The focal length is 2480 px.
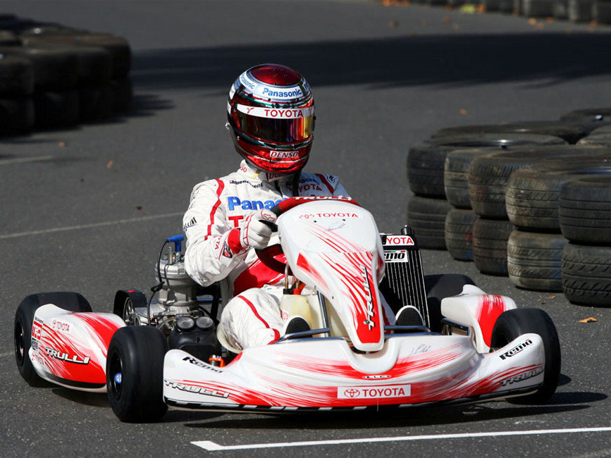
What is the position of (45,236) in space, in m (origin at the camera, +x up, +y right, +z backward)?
(-0.06, -1.98, -18.84)

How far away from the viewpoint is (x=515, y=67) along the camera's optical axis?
129ft

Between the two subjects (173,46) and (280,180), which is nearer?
(280,180)

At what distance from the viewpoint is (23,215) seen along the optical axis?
67.1ft

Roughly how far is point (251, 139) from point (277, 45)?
1471 inches

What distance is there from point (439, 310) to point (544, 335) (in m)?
1.47

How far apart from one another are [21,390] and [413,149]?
7.23 metres

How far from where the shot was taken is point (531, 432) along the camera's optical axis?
29.5ft

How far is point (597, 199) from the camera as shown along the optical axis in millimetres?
13382

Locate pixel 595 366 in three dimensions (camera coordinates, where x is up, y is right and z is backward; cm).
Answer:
(-63, 132, -1123)

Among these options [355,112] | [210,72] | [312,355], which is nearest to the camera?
[312,355]

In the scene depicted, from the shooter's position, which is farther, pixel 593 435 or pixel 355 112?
pixel 355 112

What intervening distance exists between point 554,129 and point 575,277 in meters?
5.75

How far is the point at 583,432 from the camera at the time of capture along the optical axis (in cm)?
902

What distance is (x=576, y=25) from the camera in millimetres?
52468

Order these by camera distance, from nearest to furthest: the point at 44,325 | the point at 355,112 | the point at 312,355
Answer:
the point at 312,355, the point at 44,325, the point at 355,112

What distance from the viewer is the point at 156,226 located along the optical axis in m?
19.3

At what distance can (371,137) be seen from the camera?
92.0ft

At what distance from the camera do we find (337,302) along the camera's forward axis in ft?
29.4

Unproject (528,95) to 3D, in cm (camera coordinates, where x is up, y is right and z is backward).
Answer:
(178, 298, -3301)

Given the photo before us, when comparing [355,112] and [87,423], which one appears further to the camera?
[355,112]

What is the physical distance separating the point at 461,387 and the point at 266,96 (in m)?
2.09

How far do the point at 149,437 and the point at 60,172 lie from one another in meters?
16.0
